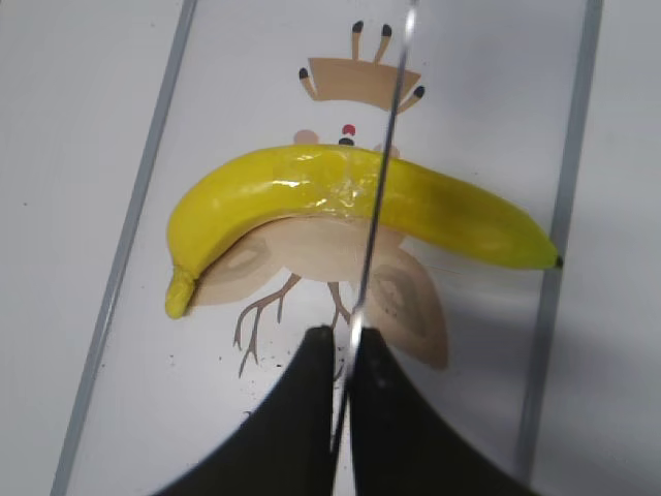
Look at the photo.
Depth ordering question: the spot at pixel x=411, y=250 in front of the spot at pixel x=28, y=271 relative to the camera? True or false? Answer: true
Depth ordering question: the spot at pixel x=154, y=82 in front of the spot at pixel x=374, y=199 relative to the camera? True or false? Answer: false
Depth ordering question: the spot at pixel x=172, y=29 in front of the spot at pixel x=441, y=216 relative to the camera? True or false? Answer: false
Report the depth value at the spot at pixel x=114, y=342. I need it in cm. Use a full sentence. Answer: From the lens, the spot at pixel x=114, y=342 is about 27.3 cm away.
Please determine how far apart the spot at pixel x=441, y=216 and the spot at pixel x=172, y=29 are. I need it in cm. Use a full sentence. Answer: The 3D distance between the spot at pixel x=441, y=216 and the spot at pixel x=172, y=29 comes to 18.8 cm.
